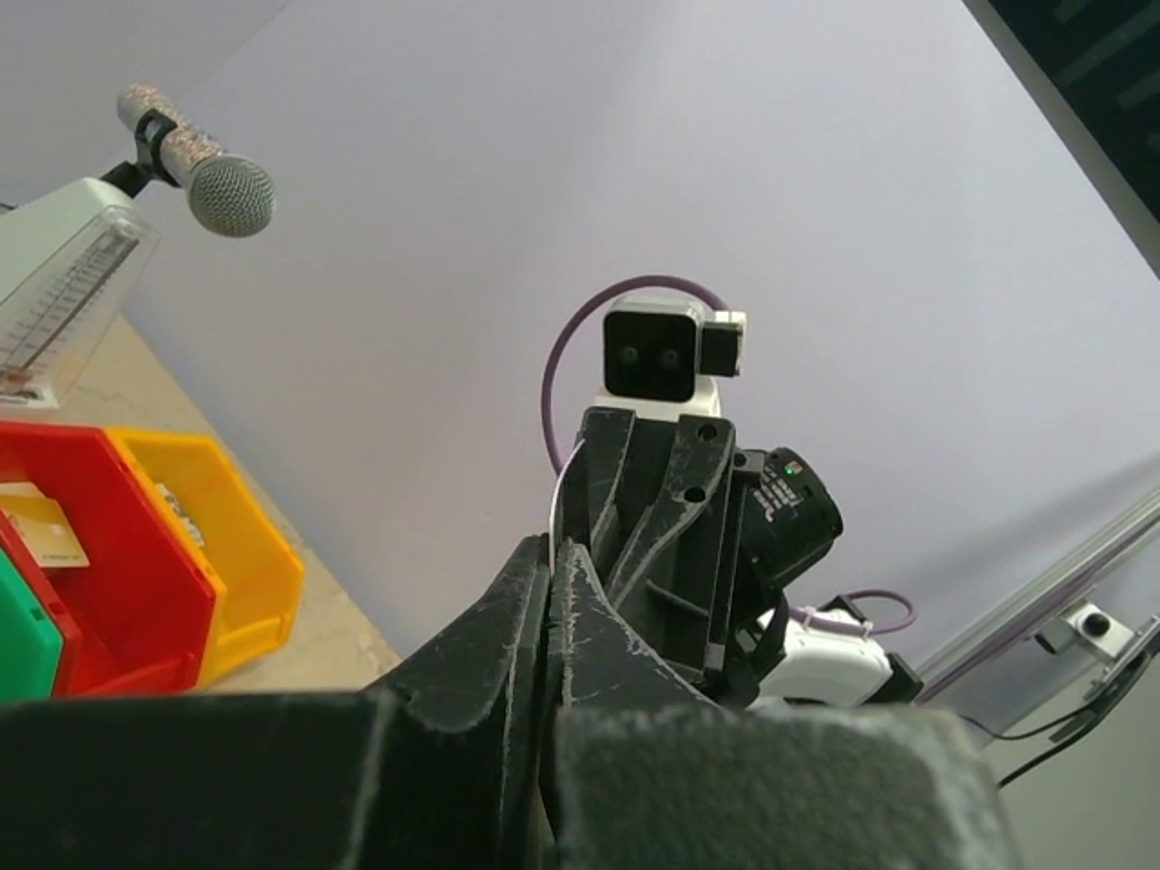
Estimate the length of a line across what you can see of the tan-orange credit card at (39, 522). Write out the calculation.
True size ≈ 5.5 cm
Edges: (21, 495), (70, 566)
Size in pixels = sqrt((70 - 21)^2 + (566 - 495)^2) = 86 px
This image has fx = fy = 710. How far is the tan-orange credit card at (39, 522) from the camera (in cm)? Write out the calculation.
Distance = focal length * true size / size in pixels = 710 * 5.5 / 86 = 45.4 cm
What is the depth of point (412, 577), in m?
0.808
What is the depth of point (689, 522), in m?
0.243
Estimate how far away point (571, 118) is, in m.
0.769
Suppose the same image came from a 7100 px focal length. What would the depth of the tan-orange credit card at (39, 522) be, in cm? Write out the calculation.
Distance = focal length * true size / size in pixels = 7100 * 5.5 / 86 = 454.1 cm
